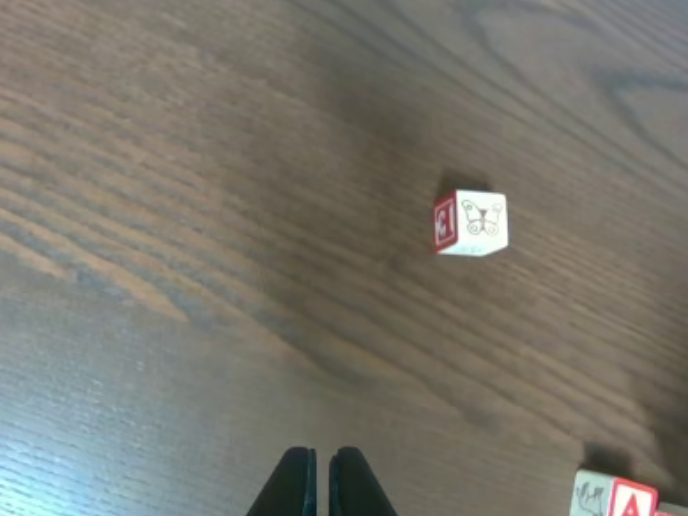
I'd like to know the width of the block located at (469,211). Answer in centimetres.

4.0

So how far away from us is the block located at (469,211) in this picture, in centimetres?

31.0

